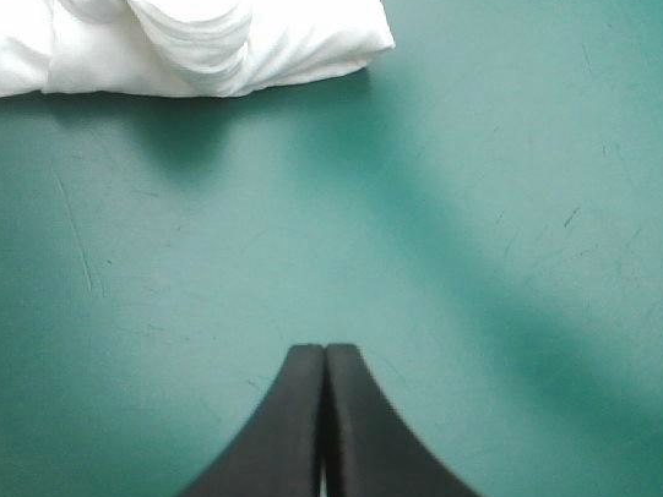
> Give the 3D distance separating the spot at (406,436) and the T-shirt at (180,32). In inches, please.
~10.1 in
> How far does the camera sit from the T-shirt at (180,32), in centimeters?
I'd say 29.0 cm.
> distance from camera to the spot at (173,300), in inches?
13.0 in, roughly.
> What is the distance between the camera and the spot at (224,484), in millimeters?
Approximately 72 mm.
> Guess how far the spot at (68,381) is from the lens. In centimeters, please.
Roughly 30.7 cm.
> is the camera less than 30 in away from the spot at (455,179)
Yes
